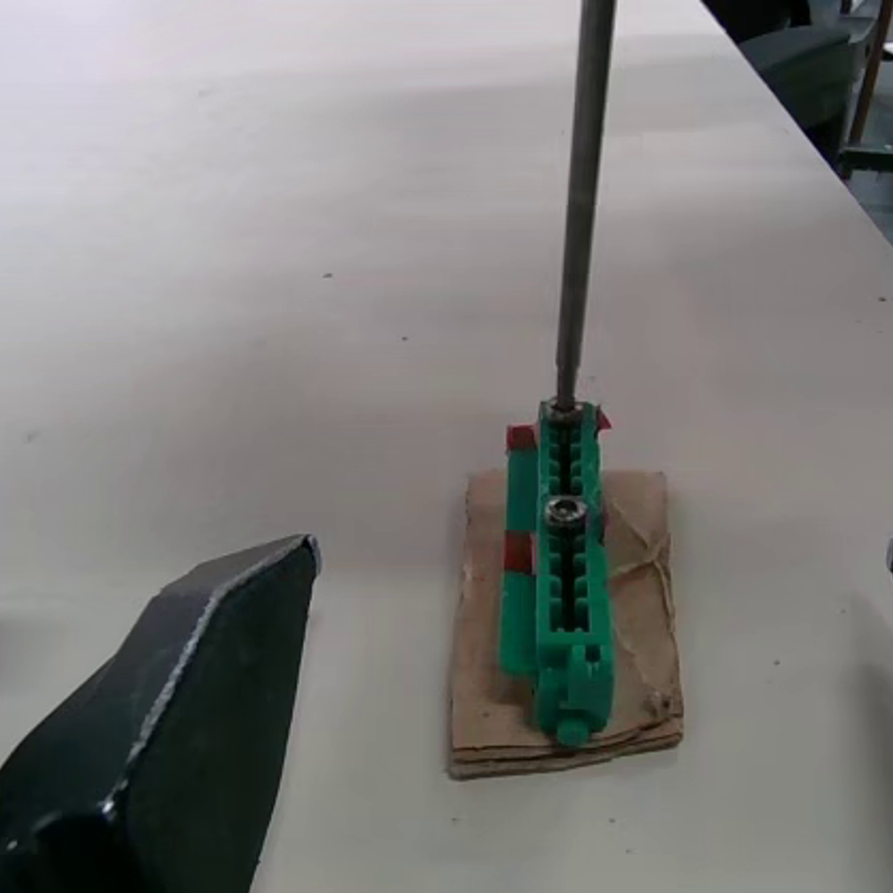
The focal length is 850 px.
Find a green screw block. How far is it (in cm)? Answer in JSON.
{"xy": [556, 603], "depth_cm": 9.5}
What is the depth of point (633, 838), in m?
0.091
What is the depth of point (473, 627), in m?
0.108
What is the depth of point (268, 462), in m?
0.139
